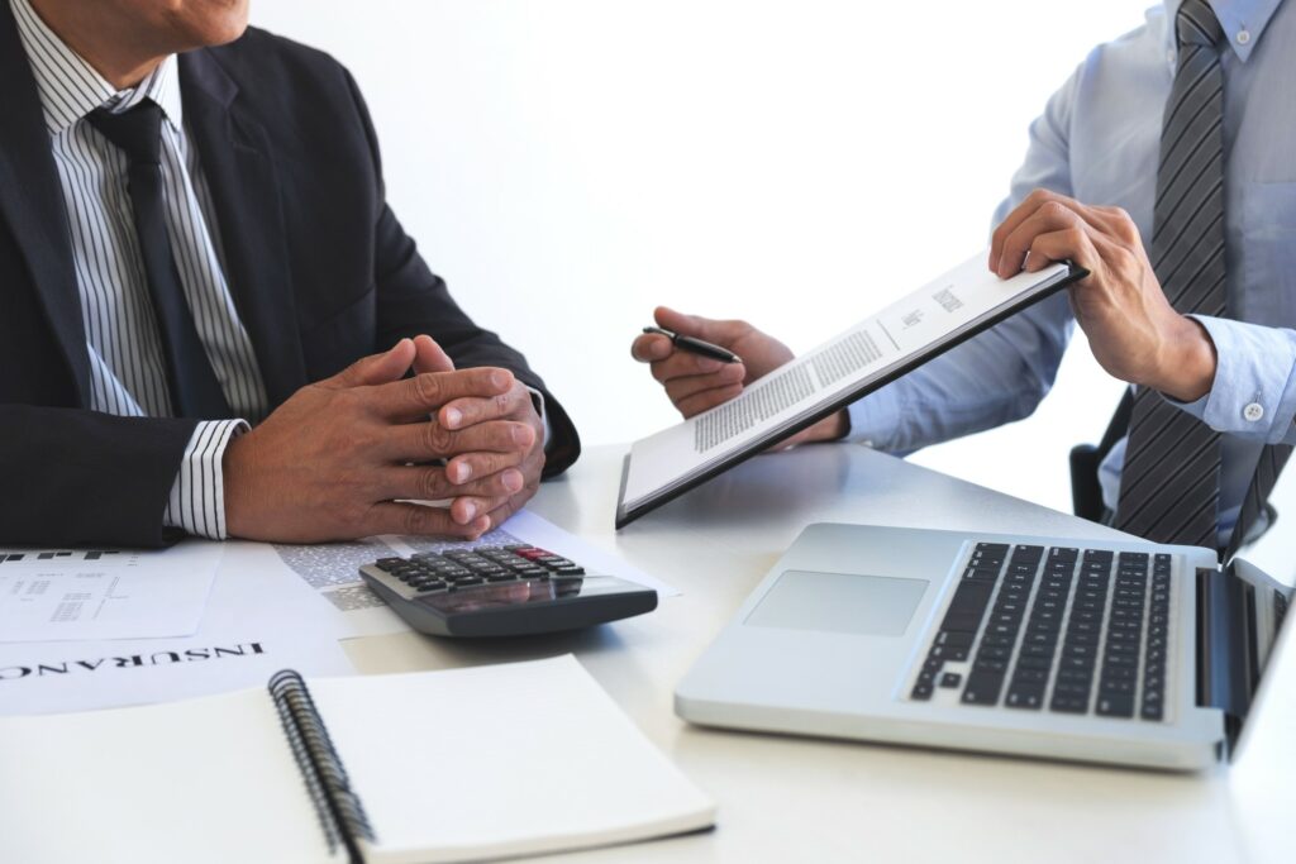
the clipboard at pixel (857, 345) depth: 1.150 m
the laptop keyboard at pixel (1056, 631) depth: 0.832 m
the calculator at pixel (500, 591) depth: 0.898 m
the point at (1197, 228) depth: 1.359 m
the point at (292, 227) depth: 1.452 m
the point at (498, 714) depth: 0.788 m
